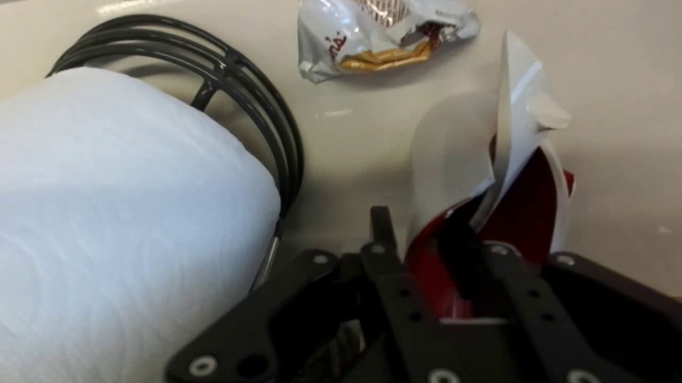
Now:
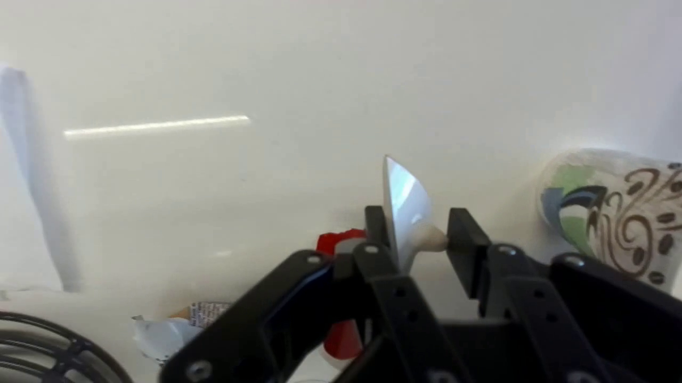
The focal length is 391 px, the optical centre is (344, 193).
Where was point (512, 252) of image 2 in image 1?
on the gripper
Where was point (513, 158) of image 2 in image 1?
out of view
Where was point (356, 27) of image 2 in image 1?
out of view
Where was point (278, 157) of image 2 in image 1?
out of view
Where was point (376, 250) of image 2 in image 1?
on the gripper
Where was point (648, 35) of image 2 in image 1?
out of view
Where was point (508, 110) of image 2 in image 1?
out of view
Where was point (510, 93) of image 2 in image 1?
out of view
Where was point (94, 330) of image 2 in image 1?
[248, 41]
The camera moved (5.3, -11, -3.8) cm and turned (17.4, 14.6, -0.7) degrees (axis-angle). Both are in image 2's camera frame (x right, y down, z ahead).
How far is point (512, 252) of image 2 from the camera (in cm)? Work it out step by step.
In image 1: it moves with the camera, so can't triangulate
Depth by eye ≈ 12.6 cm
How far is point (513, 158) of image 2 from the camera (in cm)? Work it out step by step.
In image 1: out of view, so can't triangulate
Depth by eye ≈ 25.1 cm
